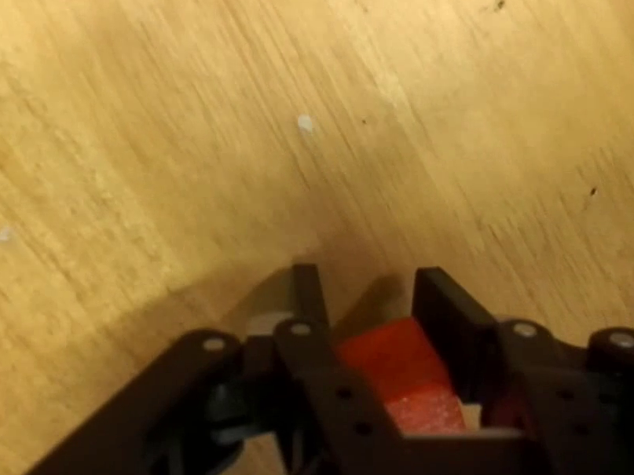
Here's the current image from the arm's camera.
Question: does point 104,199 exceed 10 cm in distance from the camera
Answer: yes

Question: does point 170,104 exceed 40 cm in distance from the camera
Answer: no

Question: does point 40,166 exceed 34 cm in distance from the camera
Answer: no

Question: does point 248,165 exceed 40 cm in distance from the camera
Answer: no

Question: does point 176,34 exceed 6 cm in distance from the camera
Answer: yes

Question: does point 562,473 exceed 20 cm in distance from the camera
Answer: no

Question: Please report the distance between the lens and point 616,444. Tell me briefly.
Answer: I'd say 8.8 cm.

